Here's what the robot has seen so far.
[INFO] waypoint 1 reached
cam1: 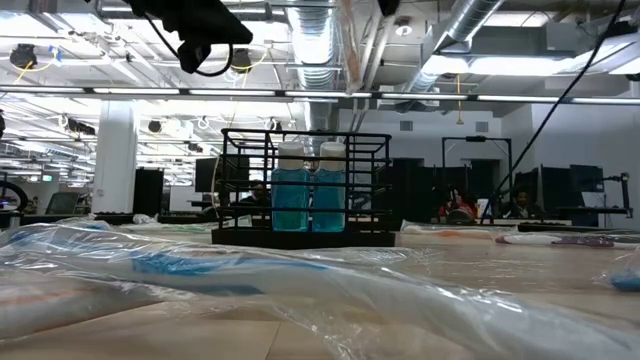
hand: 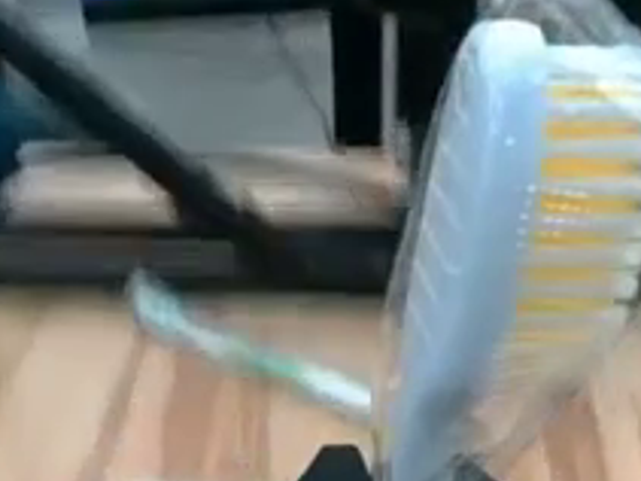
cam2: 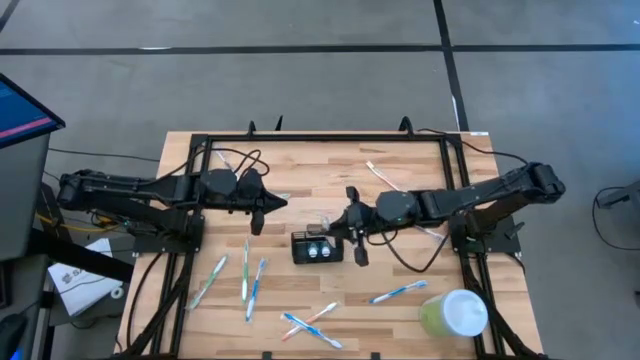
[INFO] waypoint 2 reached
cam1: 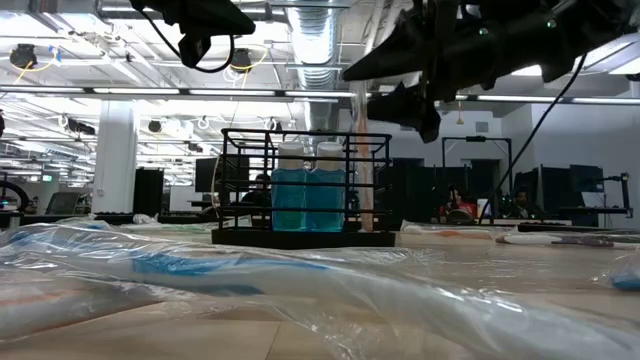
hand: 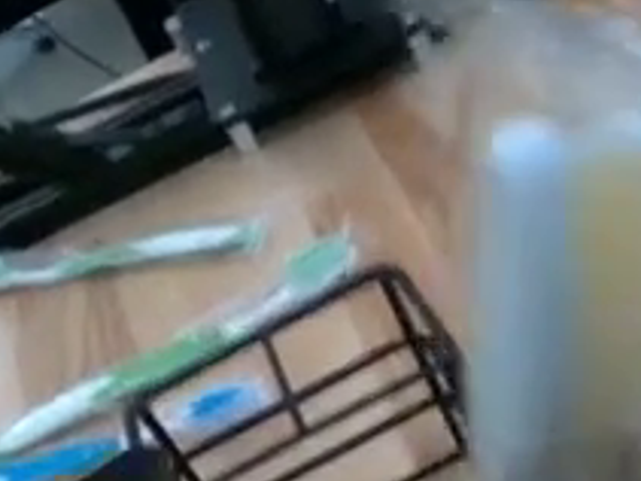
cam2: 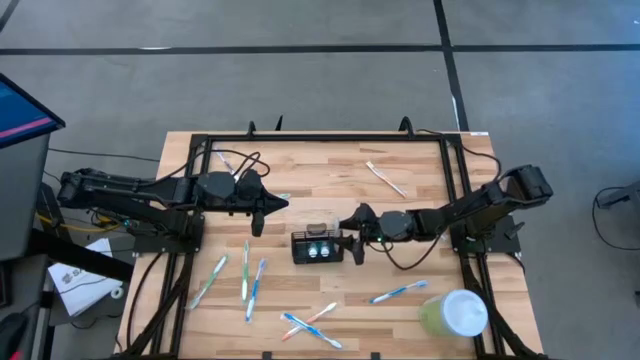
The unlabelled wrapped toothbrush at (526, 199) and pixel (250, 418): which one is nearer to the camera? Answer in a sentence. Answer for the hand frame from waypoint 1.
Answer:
The unlabelled wrapped toothbrush at (526, 199) and pixel (250, 418) differ in depth, and the closer of them is the unlabelled wrapped toothbrush at (526, 199).
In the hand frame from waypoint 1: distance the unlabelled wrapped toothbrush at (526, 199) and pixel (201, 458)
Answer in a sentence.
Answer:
The segment joining the unlabelled wrapped toothbrush at (526, 199) and pixel (201, 458) has a length of 0.439 metres.
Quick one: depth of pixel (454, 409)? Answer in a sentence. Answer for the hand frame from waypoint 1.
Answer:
From the lens, pixel (454, 409) is about 0.085 metres away.
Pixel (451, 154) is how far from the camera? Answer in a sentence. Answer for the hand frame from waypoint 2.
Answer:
From the lens, pixel (451, 154) is about 0.458 metres away.
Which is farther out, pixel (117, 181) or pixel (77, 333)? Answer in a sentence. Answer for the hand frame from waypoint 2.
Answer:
Of pixel (117, 181) and pixel (77, 333), the one farther from the camera is pixel (117, 181).
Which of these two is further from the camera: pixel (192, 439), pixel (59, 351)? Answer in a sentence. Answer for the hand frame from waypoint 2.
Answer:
Of pixel (192, 439) and pixel (59, 351), the one with the larger depth is pixel (59, 351).
